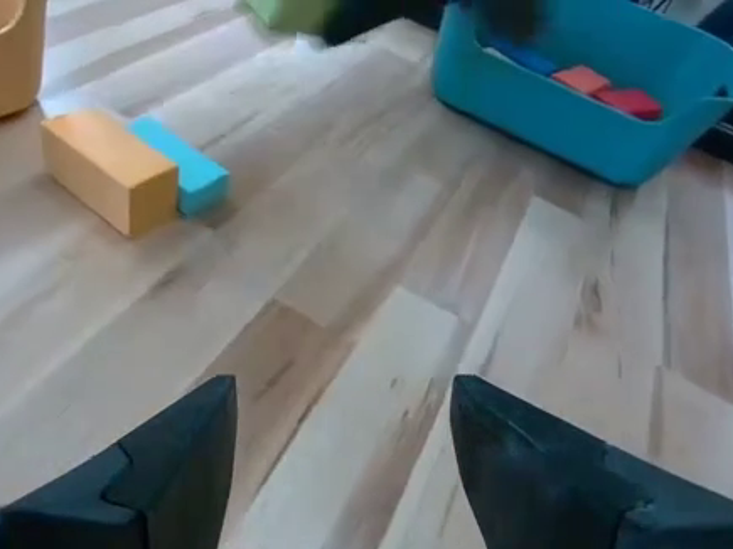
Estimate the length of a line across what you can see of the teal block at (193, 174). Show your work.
Real span ≈ 5.3 cm
Edges: (165, 126), (214, 210)
Span in pixels = √((214 - 165)² + (210 - 126)²) = 97 px
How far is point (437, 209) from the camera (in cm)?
32.3
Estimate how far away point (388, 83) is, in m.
0.421
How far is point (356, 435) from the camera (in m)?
0.212
